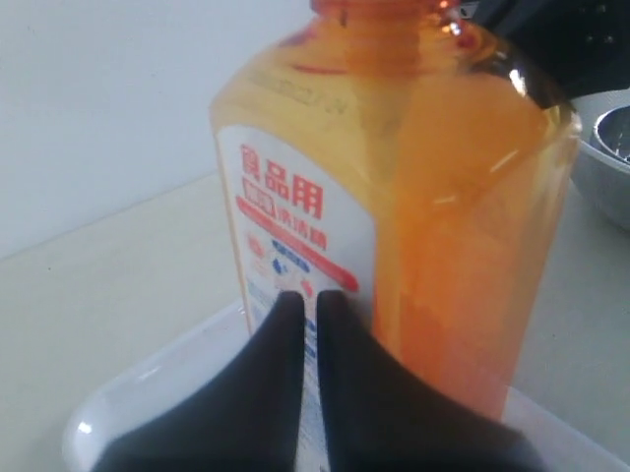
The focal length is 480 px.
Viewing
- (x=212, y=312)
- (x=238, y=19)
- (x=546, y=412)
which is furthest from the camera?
(x=238, y=19)

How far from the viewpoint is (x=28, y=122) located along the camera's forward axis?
371 millimetres

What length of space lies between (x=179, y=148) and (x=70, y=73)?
0.11 meters

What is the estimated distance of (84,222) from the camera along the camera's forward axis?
0.43 meters

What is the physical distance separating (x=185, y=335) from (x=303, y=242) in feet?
0.71

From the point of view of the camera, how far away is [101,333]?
1.084 feet

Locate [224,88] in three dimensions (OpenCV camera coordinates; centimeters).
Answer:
(-8.4, -12.1, 46.4)

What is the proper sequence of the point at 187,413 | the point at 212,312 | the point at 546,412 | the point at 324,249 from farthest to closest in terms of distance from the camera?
the point at 212,312 > the point at 546,412 > the point at 324,249 > the point at 187,413

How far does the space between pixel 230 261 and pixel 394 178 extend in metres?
0.29

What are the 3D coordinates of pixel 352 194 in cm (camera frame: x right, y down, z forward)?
(0.9, -0.4, 10.7)

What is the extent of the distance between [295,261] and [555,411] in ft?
0.66

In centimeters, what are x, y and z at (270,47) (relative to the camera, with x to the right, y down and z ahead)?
(-4.2, -16.3, 47.7)

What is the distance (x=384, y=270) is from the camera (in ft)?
0.38

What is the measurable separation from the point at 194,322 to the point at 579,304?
0.25 m

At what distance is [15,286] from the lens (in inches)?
14.91

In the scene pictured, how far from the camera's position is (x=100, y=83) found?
39.2 cm

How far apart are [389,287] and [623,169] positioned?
26.4cm

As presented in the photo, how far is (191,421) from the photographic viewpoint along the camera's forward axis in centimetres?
6.8

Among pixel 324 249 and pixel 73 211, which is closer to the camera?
pixel 324 249

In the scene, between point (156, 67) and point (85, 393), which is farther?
point (156, 67)

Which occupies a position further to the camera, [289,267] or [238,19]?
[238,19]

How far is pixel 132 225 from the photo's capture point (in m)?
0.43

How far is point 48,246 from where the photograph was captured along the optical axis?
41.8cm
